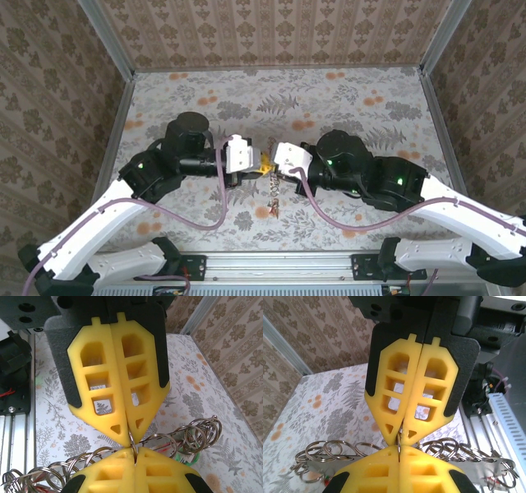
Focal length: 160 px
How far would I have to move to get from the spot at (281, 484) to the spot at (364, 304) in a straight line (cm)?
57.8cm.
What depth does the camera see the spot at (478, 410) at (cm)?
44.7cm.
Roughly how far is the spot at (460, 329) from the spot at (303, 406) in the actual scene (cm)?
73.2cm.
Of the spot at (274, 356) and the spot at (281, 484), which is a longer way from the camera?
The spot at (274, 356).
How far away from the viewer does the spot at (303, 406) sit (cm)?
66.8cm.
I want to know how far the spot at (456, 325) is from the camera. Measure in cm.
7.5cm.
